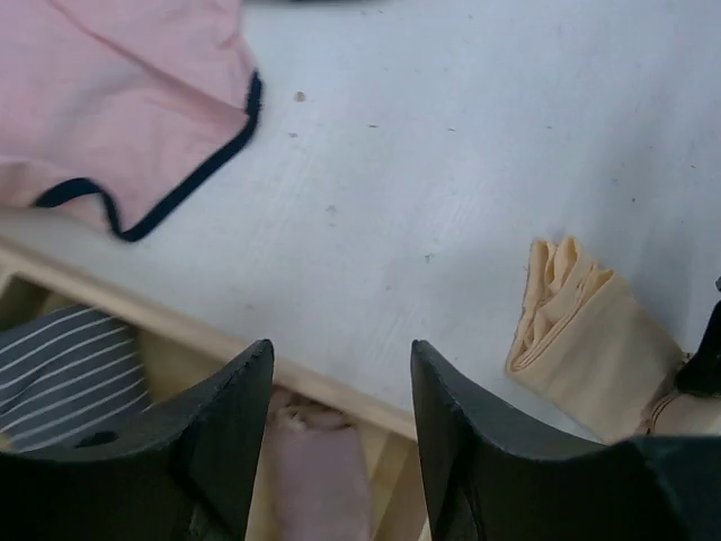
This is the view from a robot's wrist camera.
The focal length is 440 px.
Do you see a pinkish roll anywhere? True or false? -> True
